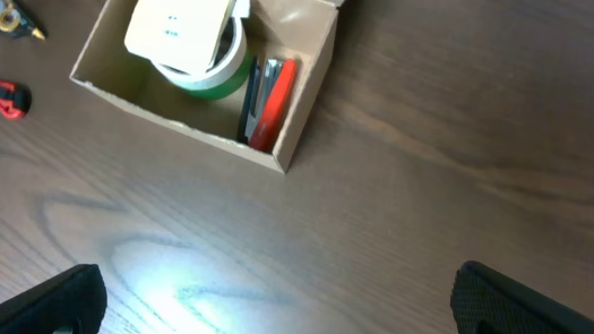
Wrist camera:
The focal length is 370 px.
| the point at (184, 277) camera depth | 37 centimeters |
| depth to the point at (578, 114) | 38 centimeters |
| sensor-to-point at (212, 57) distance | 30 centimeters |
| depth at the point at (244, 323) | 36 centimeters |
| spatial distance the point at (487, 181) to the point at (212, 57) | 29 centimeters |
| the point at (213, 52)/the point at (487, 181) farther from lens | the point at (487, 181) |
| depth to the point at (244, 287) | 36 centimeters |
